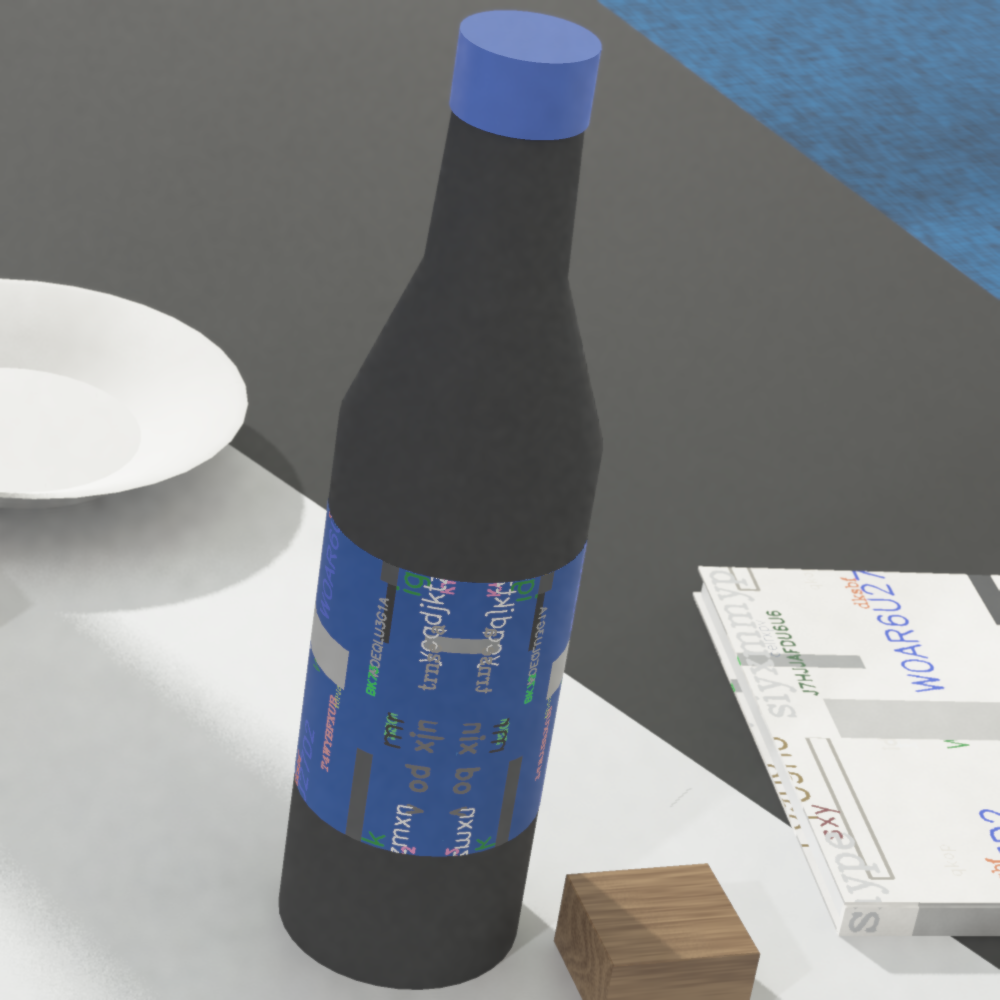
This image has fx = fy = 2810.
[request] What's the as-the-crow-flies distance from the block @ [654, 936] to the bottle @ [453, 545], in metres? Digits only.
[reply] 0.120
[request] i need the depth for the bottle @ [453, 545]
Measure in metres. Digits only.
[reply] 0.614
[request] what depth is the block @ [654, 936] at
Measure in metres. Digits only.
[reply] 0.671
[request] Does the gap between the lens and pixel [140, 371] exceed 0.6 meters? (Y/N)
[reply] Y
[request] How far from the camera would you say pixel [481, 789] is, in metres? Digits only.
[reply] 0.649
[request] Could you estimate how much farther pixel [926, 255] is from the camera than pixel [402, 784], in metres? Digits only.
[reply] 0.464
